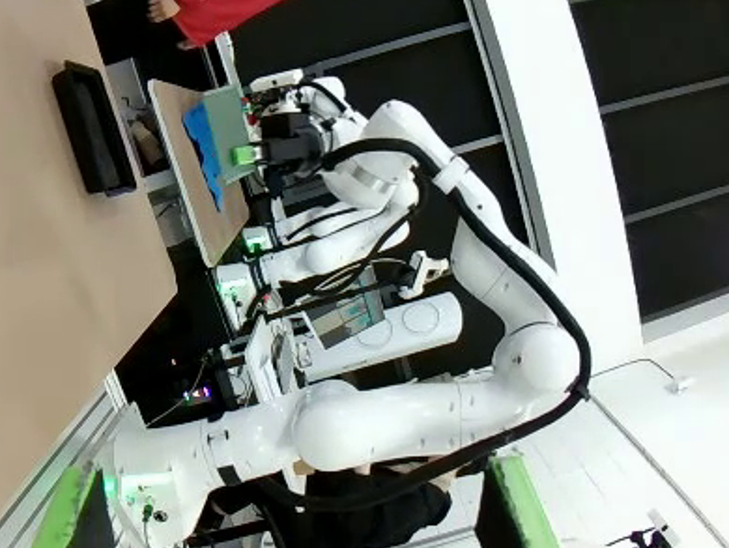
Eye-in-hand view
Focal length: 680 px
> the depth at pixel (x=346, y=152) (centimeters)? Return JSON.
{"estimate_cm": 104.2}
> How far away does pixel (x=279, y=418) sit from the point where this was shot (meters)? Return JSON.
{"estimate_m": 0.998}
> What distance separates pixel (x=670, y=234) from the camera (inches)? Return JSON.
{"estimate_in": 199.8}
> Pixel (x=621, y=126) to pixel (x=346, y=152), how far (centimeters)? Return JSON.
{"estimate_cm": 438.9}
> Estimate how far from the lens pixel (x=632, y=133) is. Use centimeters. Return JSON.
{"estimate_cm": 486.2}
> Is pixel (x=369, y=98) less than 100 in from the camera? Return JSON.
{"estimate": false}
